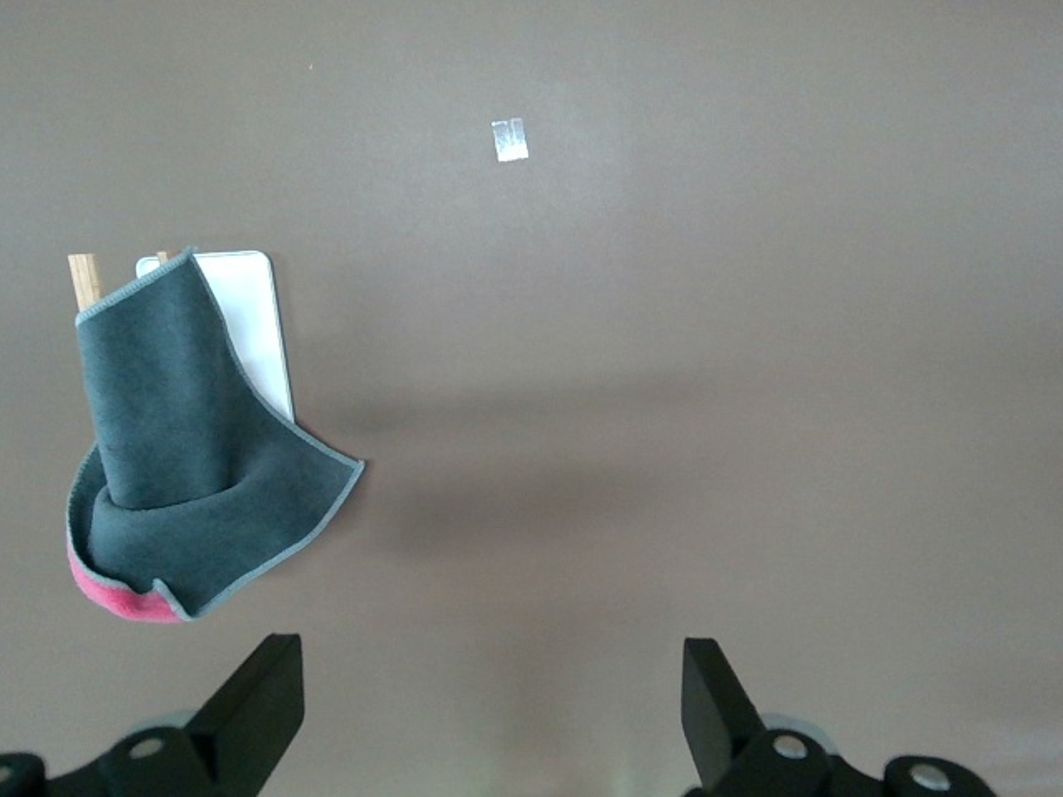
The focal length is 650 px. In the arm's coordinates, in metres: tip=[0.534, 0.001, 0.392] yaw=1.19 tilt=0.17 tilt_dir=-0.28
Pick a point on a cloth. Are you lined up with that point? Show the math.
Cloth: at (201, 488)
Where the gripper would land: (516, 362)
Error right in the image ≈ -0.226 m
Error up in the image ≈ -0.067 m
Image right, in the arm's axes = (cos(yaw), sin(yaw)) = (cos(1.19), sin(1.19)) = (0.372, 0.928)
Image up, in the arm's axes = (-sin(yaw), cos(yaw)) = (-0.928, 0.372)
Move = error right · image right + error up · image up = -0.226 · (0.372, 0.928) + (-0.067) · (-0.928, 0.372) = (-0.022, -0.235) m
Target = tip + move = (0.534, 0.001) + (-0.022, -0.235) = (0.512, -0.234) m
Distance to move = √((-0.022)² + (-0.235)²) = 0.236 m
Lined up (within 0.02 m)? 0.236 ≥ 0.02, so no
